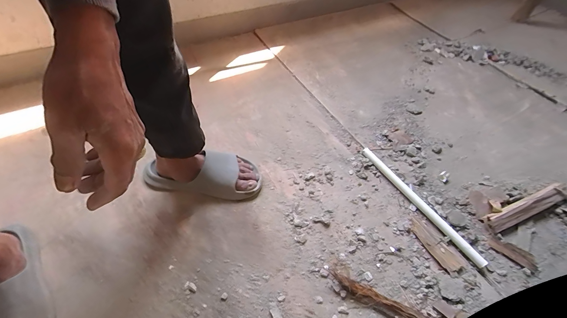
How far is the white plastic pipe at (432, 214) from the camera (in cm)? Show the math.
Endpoints: (364, 149), (484, 267)
Physical size ≈ 40.7 cm
Size in pixels = √((484 − 364)² + (267 − 149)²) = 168 px
Focal length ≈ 270 px
Depth = focal length × physical size / size in pixels = 270 × 40.7 / 168 = 65.4 cm
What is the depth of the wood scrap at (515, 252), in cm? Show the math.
Endpoints: (487, 239), (537, 266)
Physical size ≈ 12.0 cm
Size in pixels = √((537 − 487)² + (266 − 239)²) = 57 px
Depth = focal length × physical size / size in pixels = 270 × 12.0 / 57 = 56.8 cm
